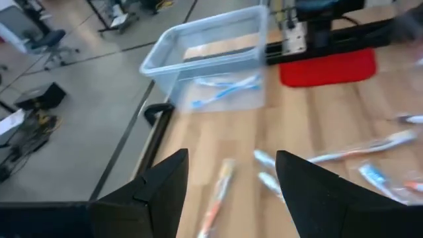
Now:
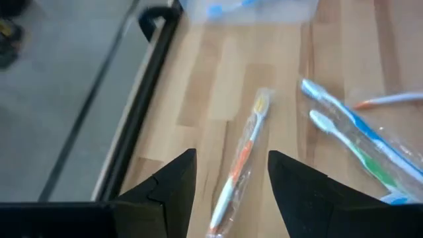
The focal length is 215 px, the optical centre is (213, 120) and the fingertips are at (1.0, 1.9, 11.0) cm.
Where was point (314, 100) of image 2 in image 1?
[263, 165]
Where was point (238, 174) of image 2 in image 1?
[210, 223]
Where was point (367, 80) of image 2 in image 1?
[301, 147]
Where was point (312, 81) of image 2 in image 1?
[262, 150]
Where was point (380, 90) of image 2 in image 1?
[309, 154]
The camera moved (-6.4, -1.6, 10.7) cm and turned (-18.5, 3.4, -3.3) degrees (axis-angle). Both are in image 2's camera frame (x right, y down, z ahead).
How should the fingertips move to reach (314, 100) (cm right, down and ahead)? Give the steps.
Same point in image 1: (263, 165)
Lens distortion: small
With the camera's turn undone = (263, 165) rotated by (18.5, -3.4, 3.3) degrees = (248, 97)
Disparity in x = 248 - 314 = -66 px
Pixels from centre = 248 - 213 = 35 px
Depth = (focal length · move right - pixels from centre · move ahead) / disparity = (215 · (-6.4) - 35 · 10.7) / (-66) = (-1376 - 374.5) / (-66) = -1750.5 / (-66) = 26.5 cm
Right of the camera = (x - centre x) · depth / focal length = (314 - 213) · 26.5 / 215 = 12.4 cm
Down from the camera = (y - centre y) · depth / focal length = (100 - 120) · 26.5 / 215 = -2.5 cm
From the fingertips = (right, down, depth) - fingertips = (12.4, -2.5, 26.5) - (1.0, 1.9, 11.0) = (11.4, -4.4, 15.5) cm
Would closing now pinch that exact spot? no
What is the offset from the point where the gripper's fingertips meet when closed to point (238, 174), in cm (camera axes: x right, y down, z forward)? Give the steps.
Same point in image 1: (210, 223)
Lens distortion: small
With the camera's turn undone = (210, 223) rotated by (18.5, -3.4, 3.3) degrees = (194, 146)
Disparity in x = 194 - 238 = -44 px
Pixels from centre = 194 - 213 = -19 px
Depth = (focal length · move right - pixels from centre · move ahead) / disparity = (215 · (-6.4) - (-19) · 10.7) / (-44) = (-1376 - (-203.3)) / (-44) = -1172.7 / (-44) = 26.7 cm
Right of the camera = (x - centre x) · depth / focal length = (238 - 213) · 26.7 / 215 = 3.1 cm
Down from the camera = (y - centre y) · depth / focal length = (174 - 120) · 26.7 / 215 = 6.7 cm
From the fingertips = (right, down, depth) - fingertips = (3.1, 6.7, 26.7) - (1.0, 1.9, 11.0) = (2.1, 4.8, 15.7) cm
Would closing now pinch that exact spot? no
